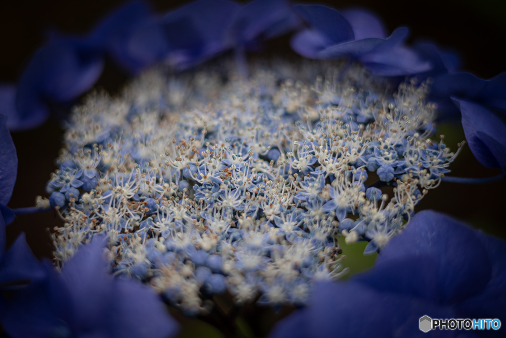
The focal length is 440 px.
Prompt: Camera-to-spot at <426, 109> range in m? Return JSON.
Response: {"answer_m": 0.104}

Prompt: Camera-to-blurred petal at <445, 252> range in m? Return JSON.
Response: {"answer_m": 0.081}

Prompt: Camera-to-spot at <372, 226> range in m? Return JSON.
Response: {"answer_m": 0.086}

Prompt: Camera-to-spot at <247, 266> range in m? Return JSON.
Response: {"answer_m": 0.078}

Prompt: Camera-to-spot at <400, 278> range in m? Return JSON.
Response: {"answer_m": 0.073}

